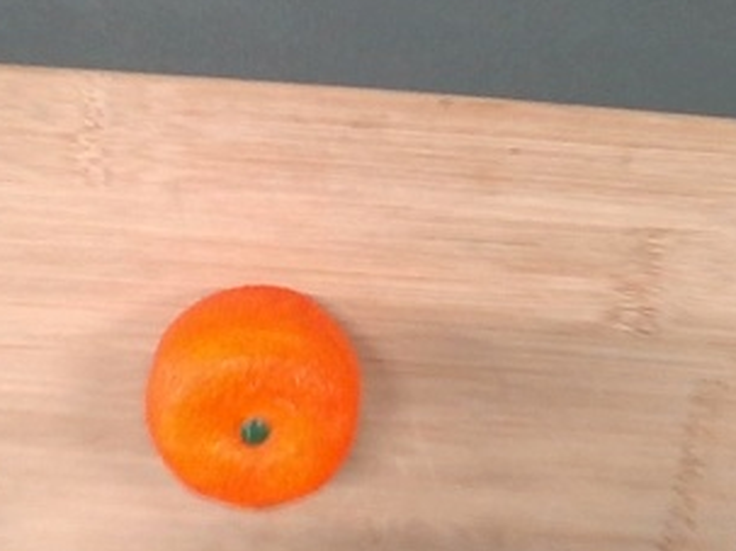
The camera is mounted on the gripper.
farther of the orange and point (66, 246)	point (66, 246)
